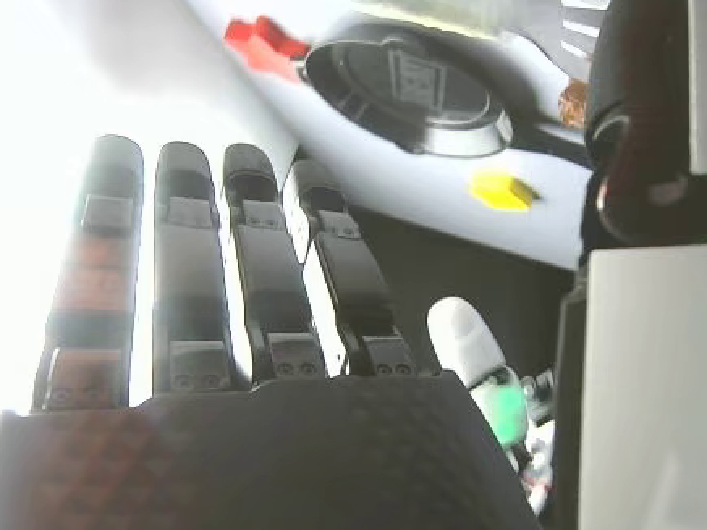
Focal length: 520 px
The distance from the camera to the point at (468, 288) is 81.7 centimeters.
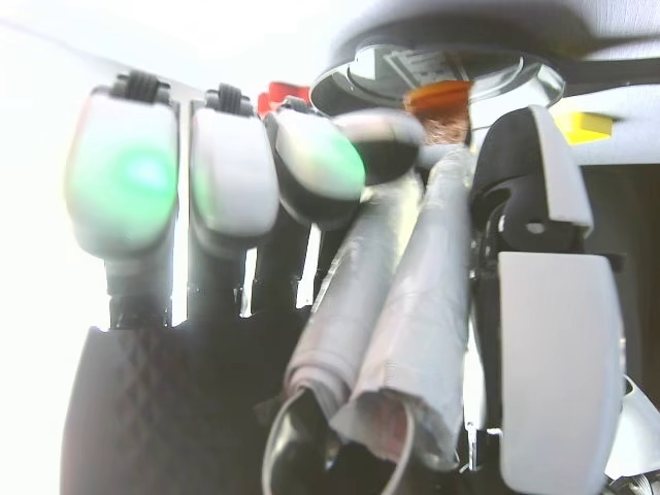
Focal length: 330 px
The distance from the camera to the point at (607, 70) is 16.1 centimeters.
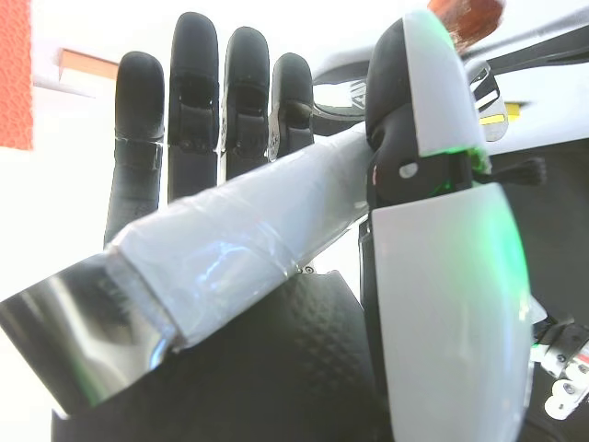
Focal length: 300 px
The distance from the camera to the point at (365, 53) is 22.5 centimeters.
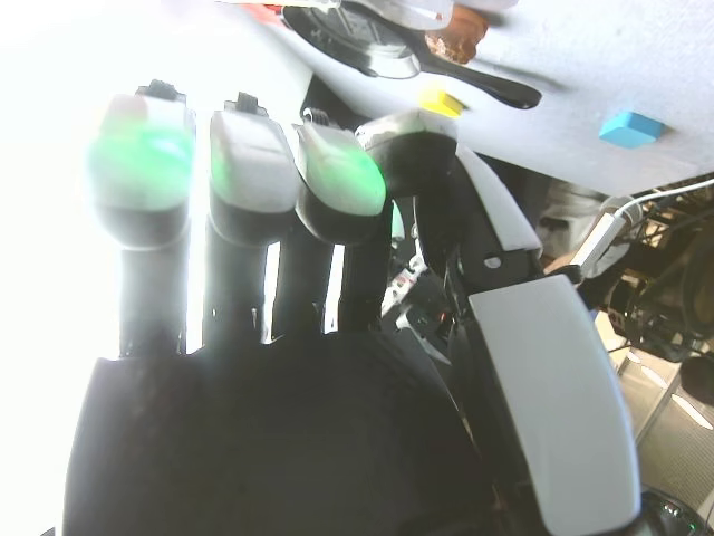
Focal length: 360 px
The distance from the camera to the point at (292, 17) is 39.4 centimeters.
